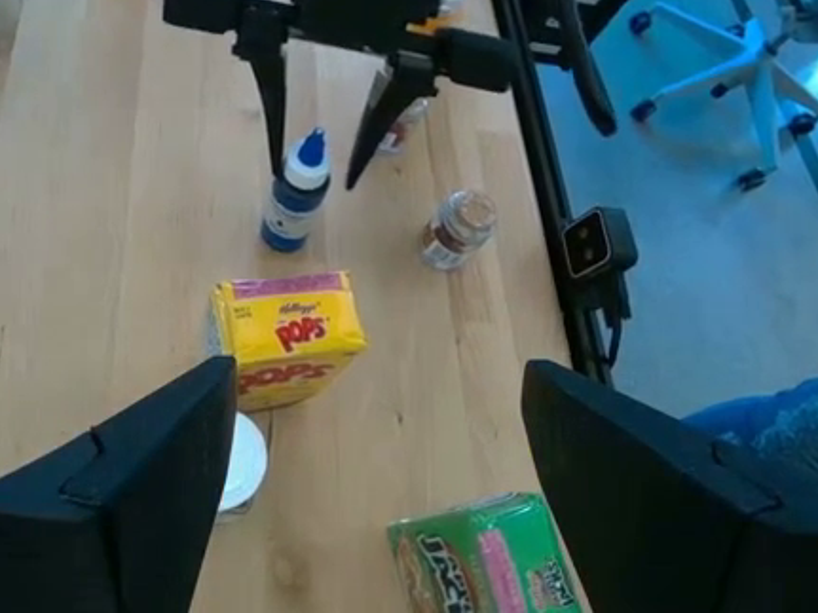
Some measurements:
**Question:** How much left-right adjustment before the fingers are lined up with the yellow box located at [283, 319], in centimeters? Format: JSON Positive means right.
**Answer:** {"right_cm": -2.8}

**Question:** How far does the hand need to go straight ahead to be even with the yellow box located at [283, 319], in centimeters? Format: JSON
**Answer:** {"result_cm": 16.4}

